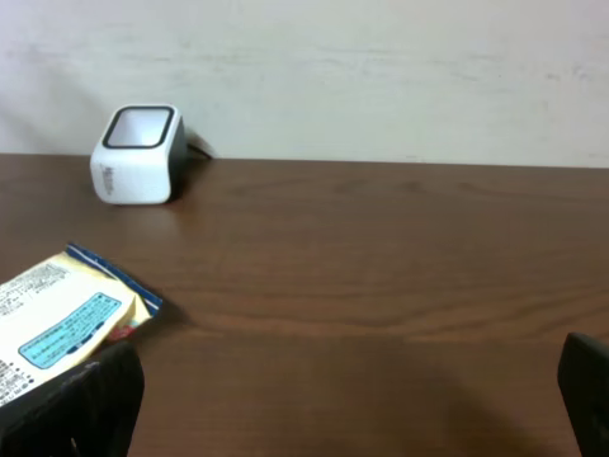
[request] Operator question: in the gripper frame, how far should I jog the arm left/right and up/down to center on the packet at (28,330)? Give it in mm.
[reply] left 205, then down 101
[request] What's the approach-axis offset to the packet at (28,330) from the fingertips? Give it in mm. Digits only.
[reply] 141
